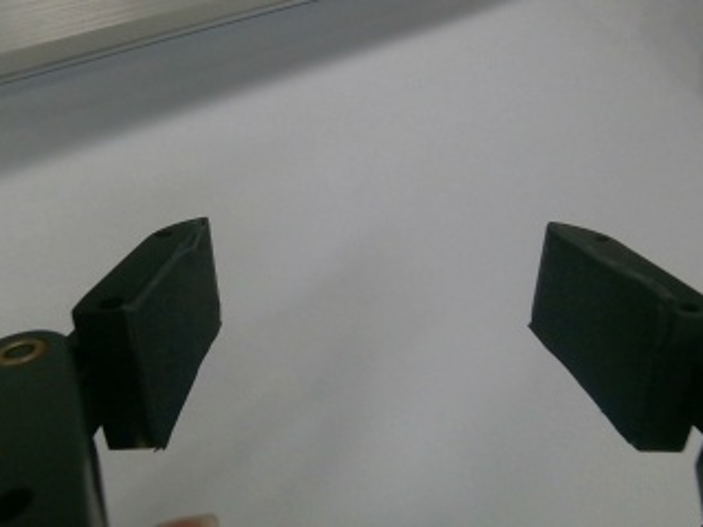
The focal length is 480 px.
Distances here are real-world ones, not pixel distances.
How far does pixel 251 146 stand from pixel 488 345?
0.132m

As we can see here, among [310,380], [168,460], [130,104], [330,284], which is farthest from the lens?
[130,104]

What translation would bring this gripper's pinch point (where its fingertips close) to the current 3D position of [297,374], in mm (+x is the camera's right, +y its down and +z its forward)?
(-22, 43, 56)

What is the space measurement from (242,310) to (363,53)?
0.171m

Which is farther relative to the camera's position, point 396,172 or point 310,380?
point 396,172

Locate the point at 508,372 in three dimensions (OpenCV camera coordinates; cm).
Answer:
(6.1, 4.2, 18.4)

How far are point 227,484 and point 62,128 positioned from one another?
0.155m

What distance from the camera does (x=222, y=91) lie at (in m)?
0.226

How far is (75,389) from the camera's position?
6.3 cm

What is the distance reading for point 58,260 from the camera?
0.165 m

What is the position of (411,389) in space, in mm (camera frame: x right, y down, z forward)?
(22, 45, 171)

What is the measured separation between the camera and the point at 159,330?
7.9 centimetres

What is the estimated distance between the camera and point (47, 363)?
0.068 meters

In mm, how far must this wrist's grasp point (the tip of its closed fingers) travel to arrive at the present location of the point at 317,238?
90

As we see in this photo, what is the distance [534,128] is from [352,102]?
105mm

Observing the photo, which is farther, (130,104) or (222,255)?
(130,104)

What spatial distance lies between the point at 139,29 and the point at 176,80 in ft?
0.104

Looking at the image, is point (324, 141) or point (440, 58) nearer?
point (324, 141)

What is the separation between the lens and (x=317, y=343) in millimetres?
172

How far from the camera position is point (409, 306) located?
0.189 metres

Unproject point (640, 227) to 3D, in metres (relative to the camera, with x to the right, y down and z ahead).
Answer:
(0.149, -0.019, 0.247)

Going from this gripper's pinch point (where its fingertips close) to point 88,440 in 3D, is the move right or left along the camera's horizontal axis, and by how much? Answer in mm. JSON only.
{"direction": "left", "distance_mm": 35}

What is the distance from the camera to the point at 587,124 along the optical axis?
0.282 meters

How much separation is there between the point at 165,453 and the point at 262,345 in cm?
4.5

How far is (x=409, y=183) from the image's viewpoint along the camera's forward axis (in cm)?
22.4

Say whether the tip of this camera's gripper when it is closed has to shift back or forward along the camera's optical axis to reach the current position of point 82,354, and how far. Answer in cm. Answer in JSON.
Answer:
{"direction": "back", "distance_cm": 3.5}

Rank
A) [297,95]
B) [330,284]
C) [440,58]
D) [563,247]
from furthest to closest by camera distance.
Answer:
[440,58], [297,95], [330,284], [563,247]
